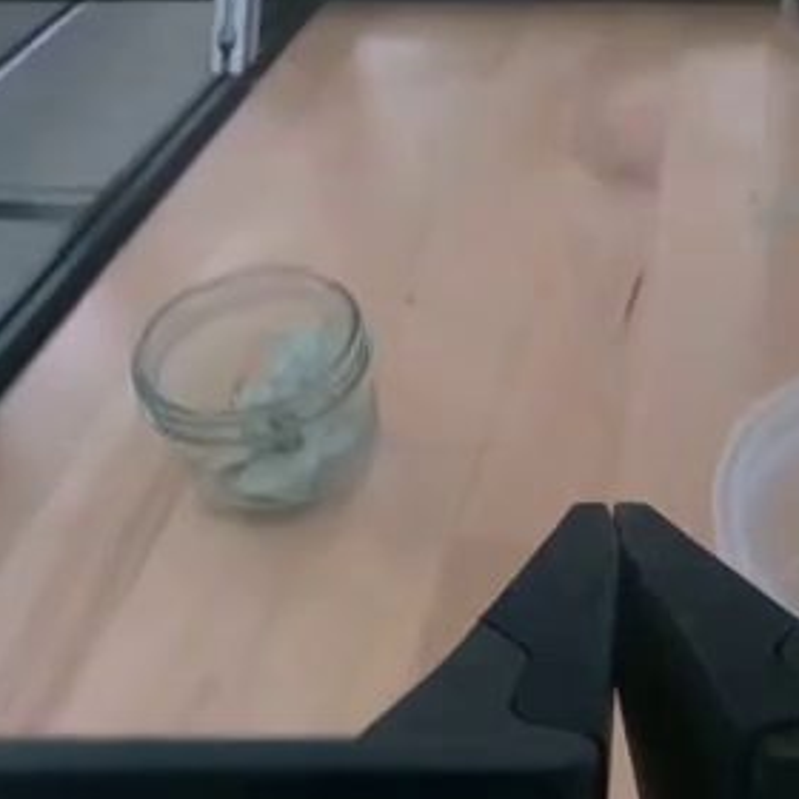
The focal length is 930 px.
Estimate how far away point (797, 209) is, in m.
0.394
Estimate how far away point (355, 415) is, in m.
0.290
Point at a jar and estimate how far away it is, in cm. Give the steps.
Position in the image: (252, 355)
Endpoints: (223, 280), (303, 506)
Apparent size = sqrt((303 - 223)**2 + (506 - 280)**2) = 240 px
True size ~ 8.0 cm
Distance from the camera = focal length * true size / apparent size = 930 * 8.0 / 240 = 31.0 cm
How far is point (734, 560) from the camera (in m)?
0.208
